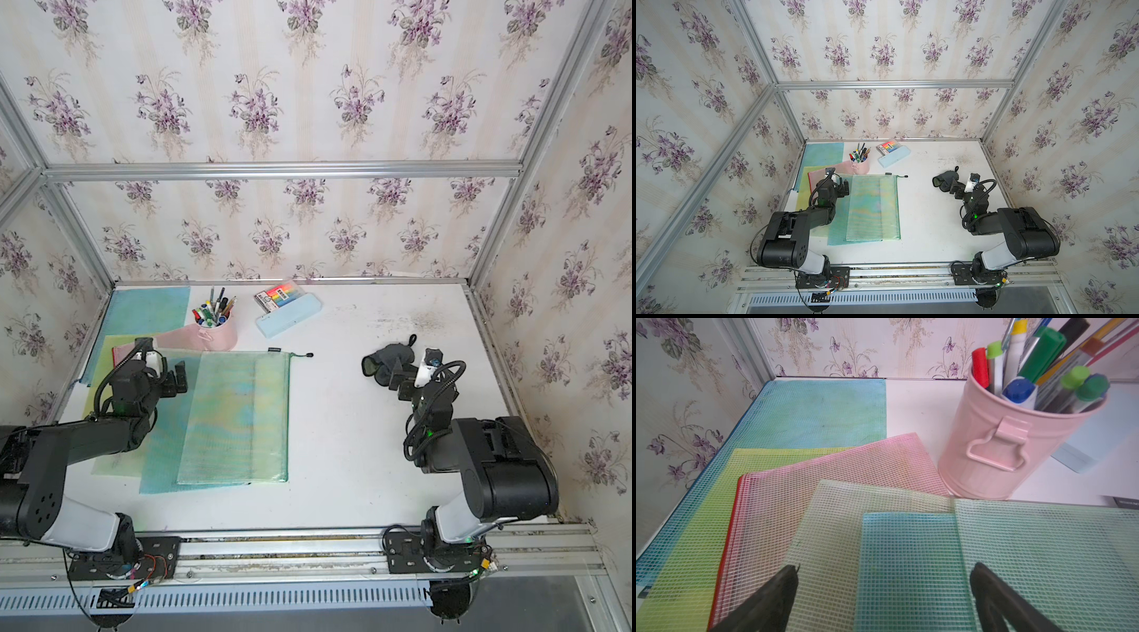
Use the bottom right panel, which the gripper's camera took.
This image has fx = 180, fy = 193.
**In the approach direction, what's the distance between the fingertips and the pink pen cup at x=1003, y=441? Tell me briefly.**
Still 6.5cm.

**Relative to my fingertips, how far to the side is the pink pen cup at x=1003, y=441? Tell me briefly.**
Estimate: 8.8cm to the right.

